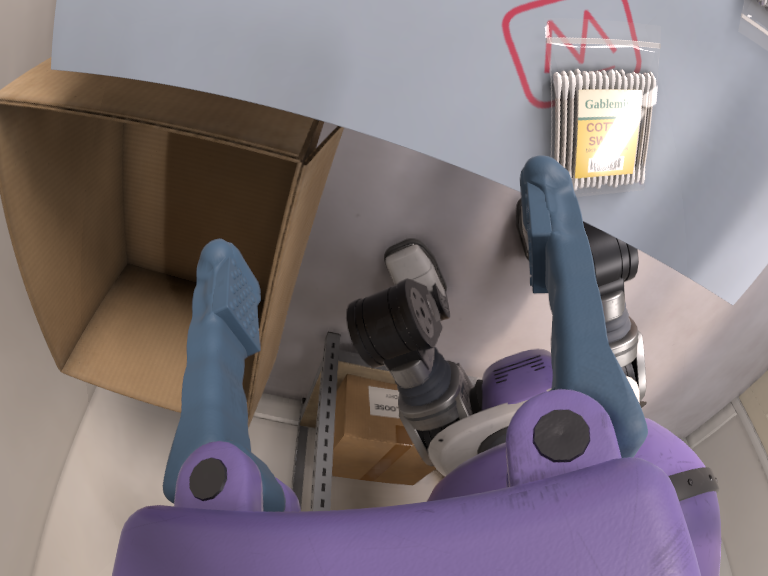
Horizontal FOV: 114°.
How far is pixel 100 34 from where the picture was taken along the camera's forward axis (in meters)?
0.145

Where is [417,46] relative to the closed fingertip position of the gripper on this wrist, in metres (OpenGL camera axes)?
(0.019, 0.102, -0.036)

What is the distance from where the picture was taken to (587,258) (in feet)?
0.270

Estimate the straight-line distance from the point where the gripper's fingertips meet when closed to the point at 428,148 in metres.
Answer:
0.098

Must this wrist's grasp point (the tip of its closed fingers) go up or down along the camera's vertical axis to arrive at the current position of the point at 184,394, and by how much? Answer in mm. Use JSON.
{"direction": "down", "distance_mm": 48}

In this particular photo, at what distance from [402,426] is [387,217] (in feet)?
1.851

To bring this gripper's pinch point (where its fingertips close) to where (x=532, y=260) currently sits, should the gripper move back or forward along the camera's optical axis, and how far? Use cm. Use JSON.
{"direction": "back", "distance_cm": 3.7}

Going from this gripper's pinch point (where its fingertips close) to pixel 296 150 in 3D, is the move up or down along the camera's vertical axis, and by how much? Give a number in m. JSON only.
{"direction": "up", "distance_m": 0.066}

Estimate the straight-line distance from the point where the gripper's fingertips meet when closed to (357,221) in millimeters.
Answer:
752

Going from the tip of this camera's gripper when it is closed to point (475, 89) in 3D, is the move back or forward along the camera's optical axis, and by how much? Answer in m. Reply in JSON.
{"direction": "forward", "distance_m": 0.051}

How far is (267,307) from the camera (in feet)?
1.034

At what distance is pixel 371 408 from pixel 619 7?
1017 mm

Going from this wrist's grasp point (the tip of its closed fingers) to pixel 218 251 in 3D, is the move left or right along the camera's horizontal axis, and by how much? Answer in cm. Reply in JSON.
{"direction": "left", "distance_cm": 5.5}

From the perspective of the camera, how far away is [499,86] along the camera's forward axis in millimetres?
184

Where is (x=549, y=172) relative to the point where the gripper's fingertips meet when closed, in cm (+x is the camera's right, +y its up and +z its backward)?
(5.3, 1.4, 2.8)

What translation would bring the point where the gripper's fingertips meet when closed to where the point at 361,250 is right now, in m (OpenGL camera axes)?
(-0.052, 0.069, -0.792)

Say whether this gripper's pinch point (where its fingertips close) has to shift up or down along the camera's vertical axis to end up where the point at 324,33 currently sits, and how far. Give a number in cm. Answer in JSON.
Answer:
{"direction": "up", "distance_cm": 10.7}

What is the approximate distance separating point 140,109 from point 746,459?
9.809 feet

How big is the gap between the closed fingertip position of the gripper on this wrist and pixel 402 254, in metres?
0.756

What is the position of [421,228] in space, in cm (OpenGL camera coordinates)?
(8.7, 13.8, -88.9)
